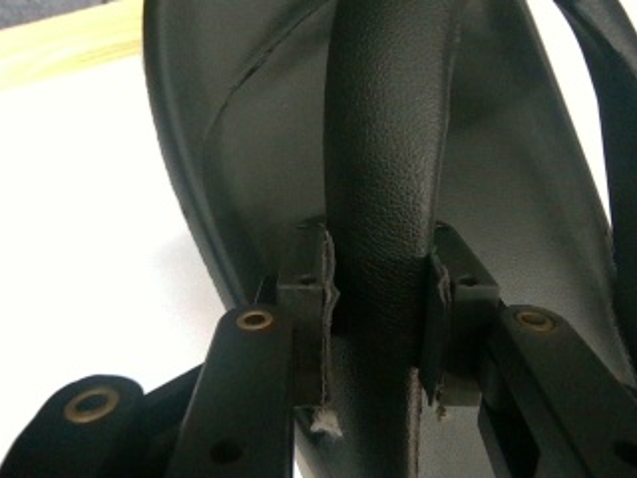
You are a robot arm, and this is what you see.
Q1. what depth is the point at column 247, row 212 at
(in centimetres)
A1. 13.4

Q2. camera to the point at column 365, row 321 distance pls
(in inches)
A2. 3.7

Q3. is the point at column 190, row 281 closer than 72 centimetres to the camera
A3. Yes

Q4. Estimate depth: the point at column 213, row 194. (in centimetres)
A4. 13.2

